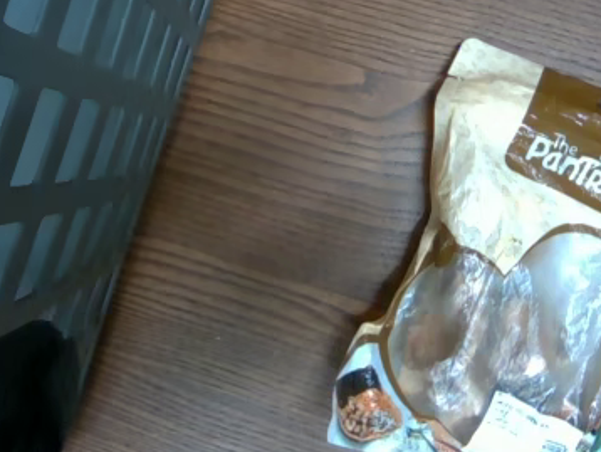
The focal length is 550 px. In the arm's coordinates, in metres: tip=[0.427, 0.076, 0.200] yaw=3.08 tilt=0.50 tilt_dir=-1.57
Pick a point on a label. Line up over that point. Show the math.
Label: pixel (519, 436)
Where the gripper would land: (339, 240)
Gap right in the image ≈ 0.089 m
Gap up in the image ≈ -0.091 m
Image right, in the arm's axes = (cos(yaw), sin(yaw)) = (cos(3.08), sin(3.08)) = (-0.998, 0.062)
Image up, in the arm's axes = (-sin(yaw), cos(yaw)) = (-0.062, -0.998)
Move = gap right × image right + gap up × image up = 0.089 × (-0.998, 0.062) + (-0.091) × (-0.062, -0.998) = (-0.083, 0.096) m
Goal = tip + move = (0.427, 0.076) + (-0.083, 0.096) = (0.344, 0.172) m
Distance to move = √((-0.083)² + 0.096²) = 0.127 m
Already lined up (within 0.02 m)? 0.127 ≥ 0.02, so no
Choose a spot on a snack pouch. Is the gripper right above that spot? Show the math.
Snack pouch: pixel (598, 187)
Where the gripper would land: (339, 240)
Gap right in the image ≈ 0.123 m
Gap up in the image ≈ 0.031 m
Image right, in the arm's axes = (cos(yaw), sin(yaw)) = (cos(3.08), sin(3.08)) = (-0.998, 0.062)
Image up, in the arm's axes = (-sin(yaw), cos(yaw)) = (-0.062, -0.998)
Move = gap right × image right + gap up × image up = 0.123 × (-0.998, 0.062) + 0.031 × (-0.062, -0.998) = (-0.125, -0.023) m
Goal = tip + move = (0.427, 0.076) + (-0.125, -0.023) = (0.302, 0.053) m
Distance to move = √((-0.125)² + (-0.023)²) = 0.127 m
Lined up (within 0.02 m)? 0.127 ≥ 0.02, so no
